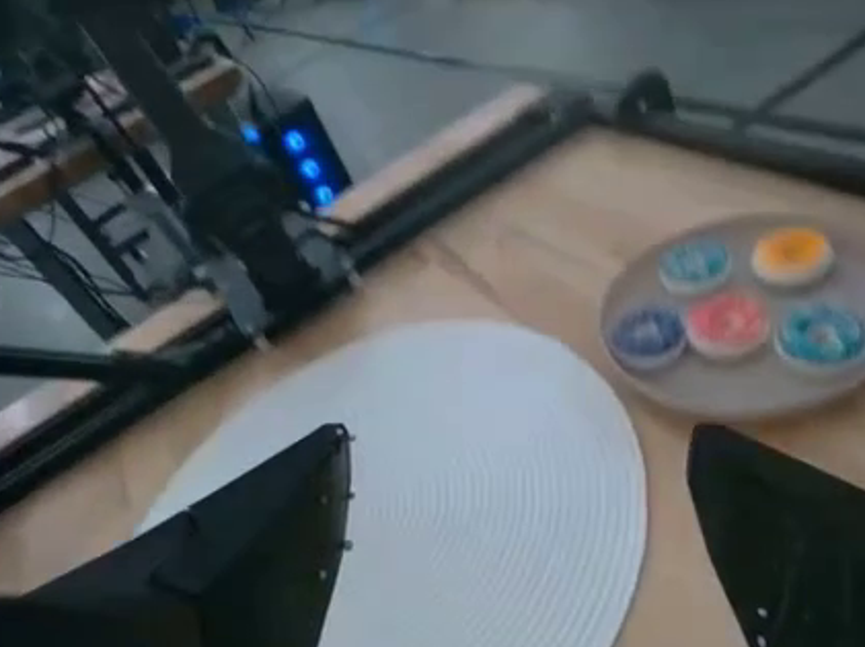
To center the gripper on the blue donut located at (x=820, y=329), go left or right? Use a full sentence.

In the photo, the blue donut located at (x=820, y=329) is found to the right of the gripper.

What is the depth value of the blue donut located at (x=820, y=329)? Use a full sentence.

In camera coordinates, the blue donut located at (x=820, y=329) has a depth of 39.3 centimeters.

